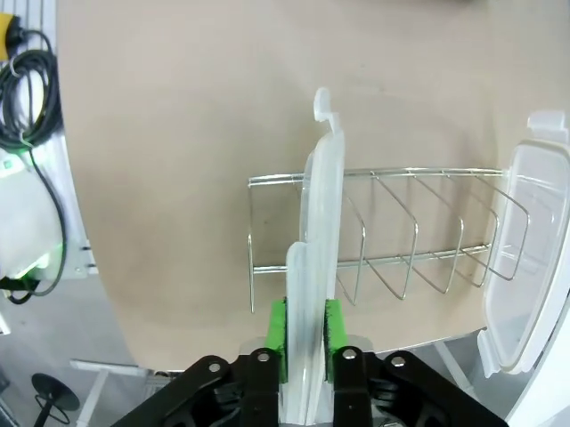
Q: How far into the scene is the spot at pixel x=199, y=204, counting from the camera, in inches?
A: It's about 11.2in away.
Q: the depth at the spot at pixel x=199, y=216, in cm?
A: Its depth is about 28.8cm.
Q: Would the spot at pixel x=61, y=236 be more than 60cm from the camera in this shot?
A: no
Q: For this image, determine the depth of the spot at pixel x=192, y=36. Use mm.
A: Maybe 231mm.
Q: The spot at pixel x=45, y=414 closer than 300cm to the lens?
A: yes
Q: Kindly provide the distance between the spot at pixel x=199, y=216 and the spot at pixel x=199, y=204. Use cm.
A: I'd say 1.2cm.
